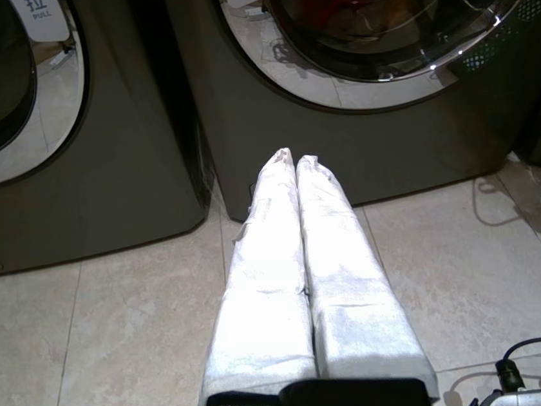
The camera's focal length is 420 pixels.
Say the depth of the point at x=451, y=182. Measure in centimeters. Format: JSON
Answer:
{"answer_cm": 101.1}
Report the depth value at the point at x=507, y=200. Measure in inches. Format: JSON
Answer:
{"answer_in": 38.7}
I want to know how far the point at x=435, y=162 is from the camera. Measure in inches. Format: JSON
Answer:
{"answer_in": 36.8}
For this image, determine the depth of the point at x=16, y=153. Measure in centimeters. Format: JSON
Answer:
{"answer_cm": 71.2}
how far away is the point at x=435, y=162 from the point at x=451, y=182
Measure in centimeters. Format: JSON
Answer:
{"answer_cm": 10.8}
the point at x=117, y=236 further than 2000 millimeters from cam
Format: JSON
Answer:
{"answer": false}
